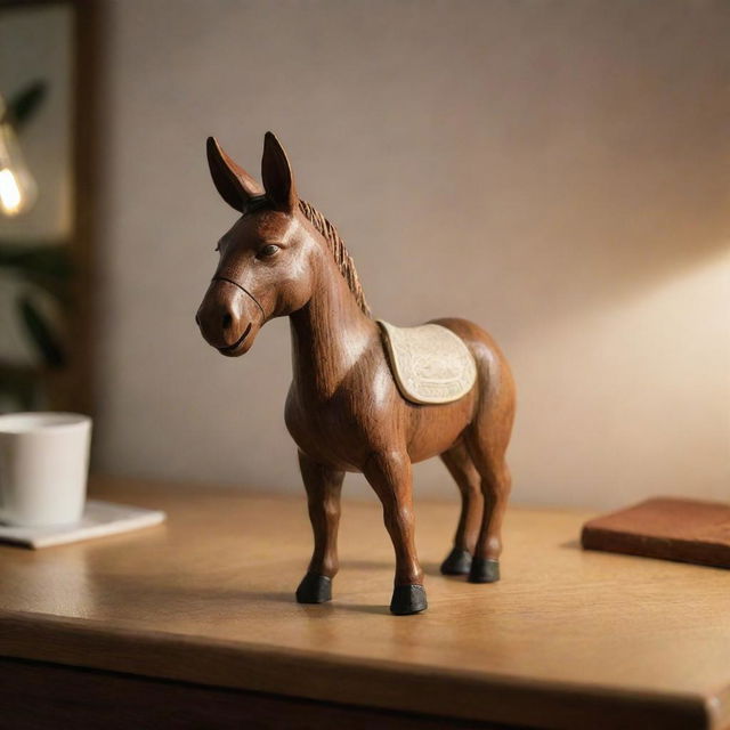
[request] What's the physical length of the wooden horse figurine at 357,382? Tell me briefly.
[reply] 32.0 cm, roughly.
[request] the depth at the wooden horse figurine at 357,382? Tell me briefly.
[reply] Its depth is about 98.1 cm.
